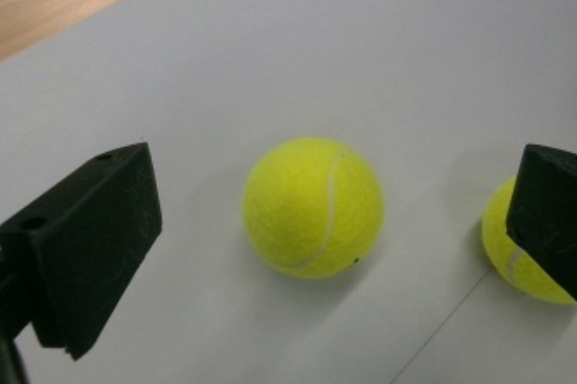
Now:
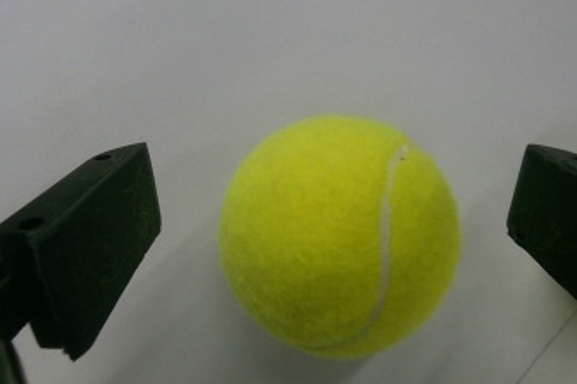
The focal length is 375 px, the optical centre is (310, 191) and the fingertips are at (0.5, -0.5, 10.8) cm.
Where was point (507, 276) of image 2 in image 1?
[436, 249]
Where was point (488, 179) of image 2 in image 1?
[422, 187]
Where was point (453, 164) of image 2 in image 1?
[397, 177]
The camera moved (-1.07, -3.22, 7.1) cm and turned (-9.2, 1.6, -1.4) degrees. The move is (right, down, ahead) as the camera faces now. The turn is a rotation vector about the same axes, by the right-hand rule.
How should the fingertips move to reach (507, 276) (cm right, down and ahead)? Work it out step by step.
Same point in image 1: (436, 249)
Lens distortion: small
Without the rotation = (436, 249) rotated by (9.2, -1.6, 1.4) degrees = (422, 191)
Parallax in x = 422 - 507 = -85 px
Pixels from centre = 422 - 310 = 112 px
Depth = (focal length * move right - pixels from centre * move ahead) / parallax = (375 * (-1.07) - 112 * 7.1) / (-85) = (-401.25 - 795.2) / (-85) = -1196.45 / (-85) = 14.1 cm
Right of the camera = (x - centre x) * depth / focal length = (507 - 310) * 14.1 / 375 = 7.4 cm
Down from the camera = (y - centre y) * depth / focal length = (276 - 191) * 14.1 / 375 = 3.2 cm
Offset = (right, down, depth) - fingertips = (7.4, 3.2, 14.1) - (0.5, -0.5, 10.8) = (6.9, 3.7, 3.3) cm
If I closed now, would that point be between the fingertips? no
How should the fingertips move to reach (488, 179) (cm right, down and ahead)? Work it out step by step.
Same point in image 1: (422, 187)
Lens distortion: small
Without the rotation = (422, 187) rotated by (9.2, -1.6, 1.4) degrees = (413, 129)
Parallax in x = 413 - 488 = -75 px
Pixels from centre = 413 - 310 = 103 px
Depth = (focal length * move right - pixels from centre * move ahead) / parallax = (375 * (-1.07) - 103 * 7.1) / (-75) = (-401.25 - 731.3) / (-75) = -1132.55 / (-75) = 15.1 cm
Right of the camera = (x - centre x) * depth / focal length = (488 - 310) * 15.1 / 375 = 7.2 cm
Down from the camera = (y - centre y) * depth / focal length = (179 - 191) * 15.1 / 375 = -0.5 cm
Offset = (right, down, depth) - fingertips = (7.2, -0.5, 15.1) - (0.5, -0.5, 10.8) = (6.7, 0.0, 4.3) cm
If I closed now, would that point be between the fingertips? no
